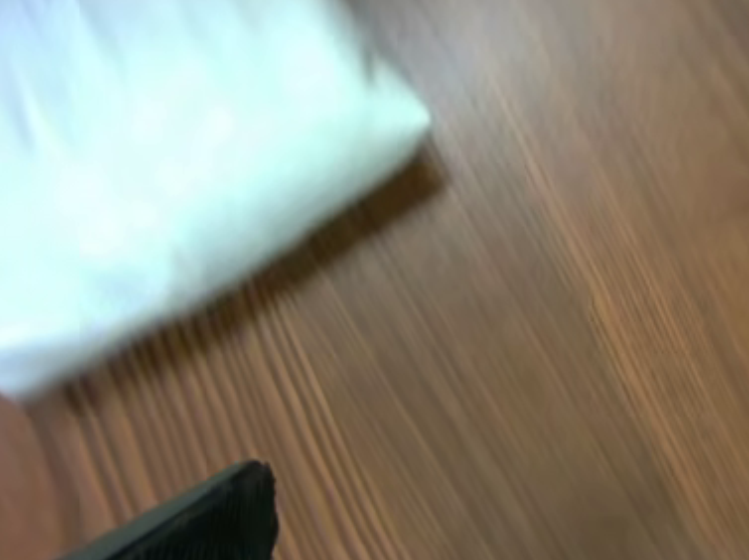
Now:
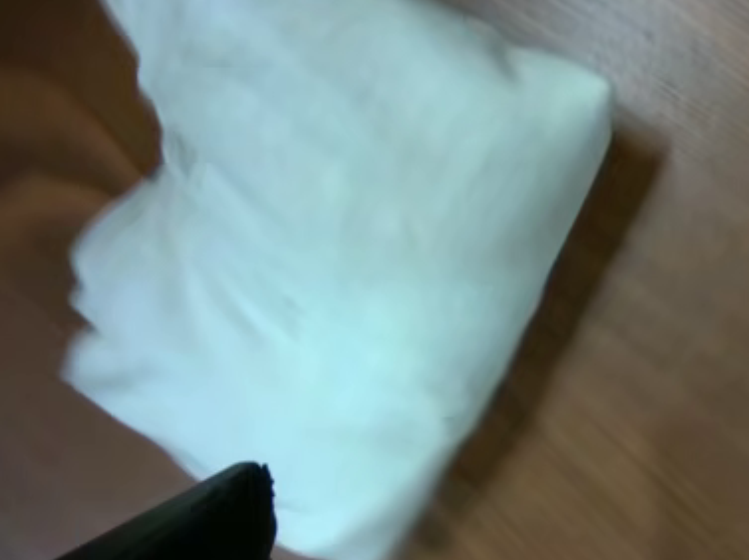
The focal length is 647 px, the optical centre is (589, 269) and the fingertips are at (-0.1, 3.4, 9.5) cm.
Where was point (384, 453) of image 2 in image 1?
[93, 292]
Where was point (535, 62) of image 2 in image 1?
[389, 76]
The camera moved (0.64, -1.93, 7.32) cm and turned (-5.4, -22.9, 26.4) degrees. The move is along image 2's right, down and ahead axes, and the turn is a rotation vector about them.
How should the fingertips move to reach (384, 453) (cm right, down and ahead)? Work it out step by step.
In image 1: (93, 292)
Lens distortion: small
Corrected for the turn = (93, 292) rotated by (5.4, 22.9, -26.4) degrees = (452, 360)
Parallax in y = 360 - 453 = -93 px
Pixels from centre = 360 - 269 = 91 px
Depth = (focal length · move down - pixels from centre · move ahead) / parallax = (647 · (-1.93) - 91 · 7.32) / (-93) = (-1248.71 - 666.12) / (-93) = -1914.83 / (-93) = 20.6 cm
Right of the camera = (x - centre x) · depth / focal length = (384 - 589) · 20.6 / 647 = -6.5 cm
Down from the camera = (y - centre y) · depth / focal length = (453 - 269) · 20.6 / 647 = 5.9 cm
Offset = (right, down, depth) - fingertips = (-6.5, 5.9, 20.6) - (-0.1, 3.4, 9.5) = (-6.4, 2.5, 11.1) cm
Between the fingers? no
